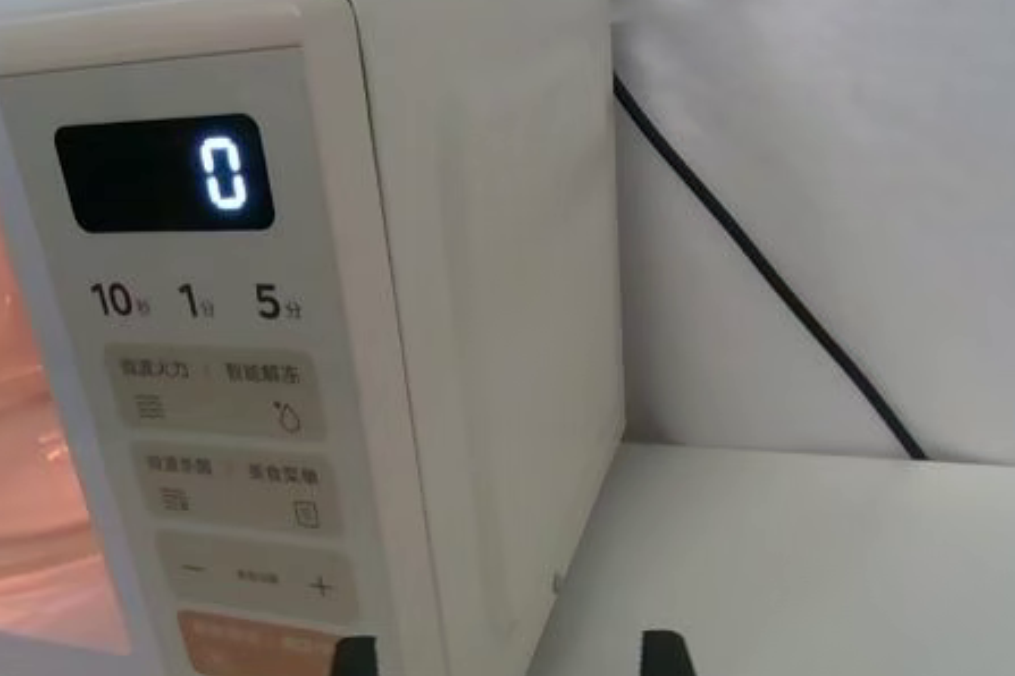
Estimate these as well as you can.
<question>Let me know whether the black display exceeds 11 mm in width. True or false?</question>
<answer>True.</answer>
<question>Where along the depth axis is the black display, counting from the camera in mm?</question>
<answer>~190 mm.</answer>
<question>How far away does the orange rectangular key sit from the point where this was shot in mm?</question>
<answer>~241 mm.</answer>
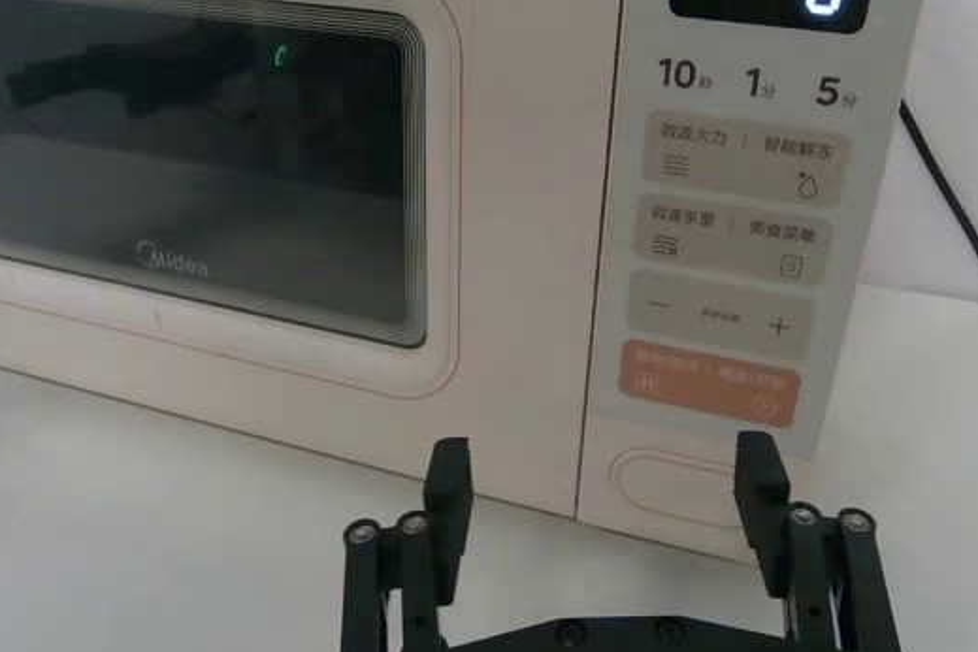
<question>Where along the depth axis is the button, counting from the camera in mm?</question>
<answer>~267 mm.</answer>
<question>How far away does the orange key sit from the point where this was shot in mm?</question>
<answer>~248 mm.</answer>
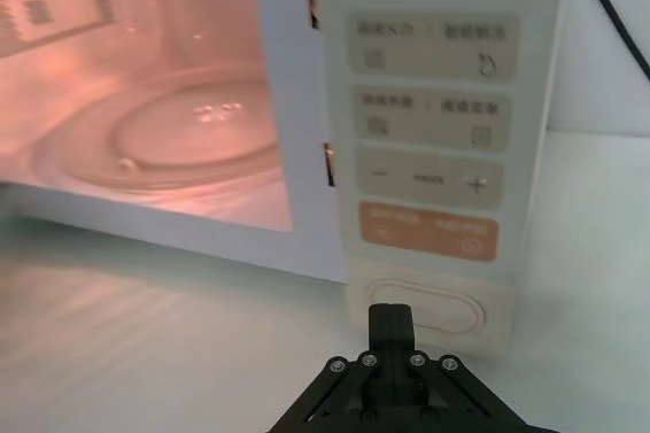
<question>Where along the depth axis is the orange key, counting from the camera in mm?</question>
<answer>~191 mm.</answer>
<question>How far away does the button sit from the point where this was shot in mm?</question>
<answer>~214 mm.</answer>
